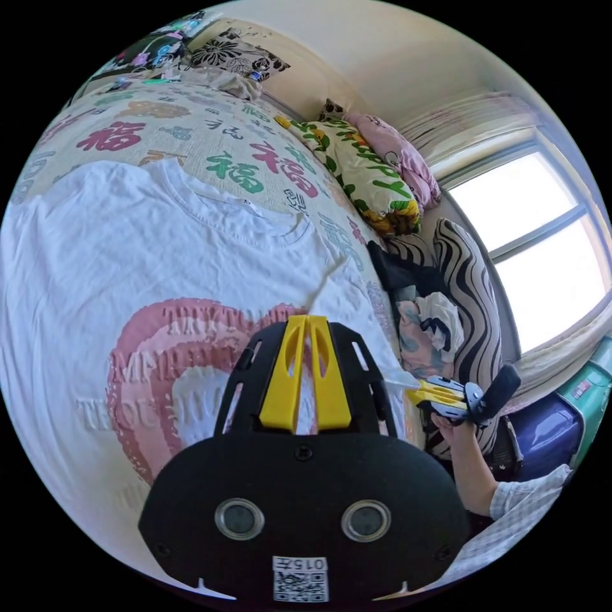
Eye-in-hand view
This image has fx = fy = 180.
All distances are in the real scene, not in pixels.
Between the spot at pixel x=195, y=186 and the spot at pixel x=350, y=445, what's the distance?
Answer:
~0.277 metres.
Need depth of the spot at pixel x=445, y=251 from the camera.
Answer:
~0.622 metres.
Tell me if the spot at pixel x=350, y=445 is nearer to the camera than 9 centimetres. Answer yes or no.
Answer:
Yes.
